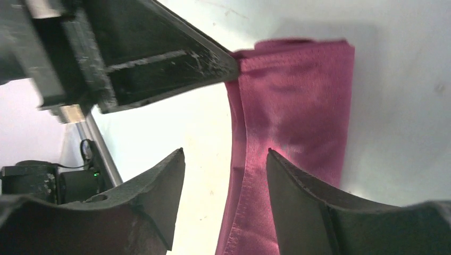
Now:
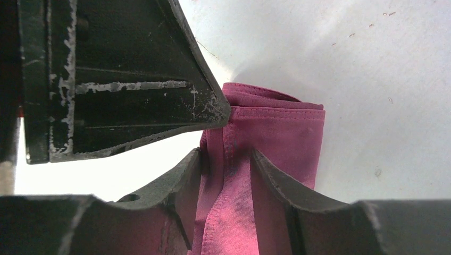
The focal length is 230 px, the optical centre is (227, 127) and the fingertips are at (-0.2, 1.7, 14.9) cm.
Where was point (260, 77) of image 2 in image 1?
[299, 26]
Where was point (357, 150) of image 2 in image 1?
[403, 66]
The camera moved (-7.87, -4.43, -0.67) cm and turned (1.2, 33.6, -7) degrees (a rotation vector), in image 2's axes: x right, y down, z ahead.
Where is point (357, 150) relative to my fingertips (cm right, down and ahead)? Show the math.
In image 1: (403, 66)
Lens distortion: small
Corrected for the turn = (403, 66) rotated by (-1.2, -33.6, 7) degrees = (247, 93)
Disparity in x = 247 - 357 = -110 px
Pixels from centre = 247 - 227 = 20 px
Depth = (focal length · move right - pixels from centre · move ahead) / disparity = (230 · (-7.87) - 20 · (-0.67)) / (-110) = (-1810.1 - (-13.4)) / (-110) = -1796.7 / (-110) = 16.3 cm
Right of the camera = (x - centre x) · depth / focal length = (357 - 227) · 16.3 / 230 = 9.2 cm
Down from the camera = (y - centre y) · depth / focal length = (150 - 127) · 16.3 / 230 = 1.6 cm
From the fingertips = (right, down, depth) - fingertips = (9.2, 1.6, 16.3) - (-0.2, 1.7, 14.9) = (9.4, -0.1, 1.4) cm
Would the fingertips close on that exact spot? no
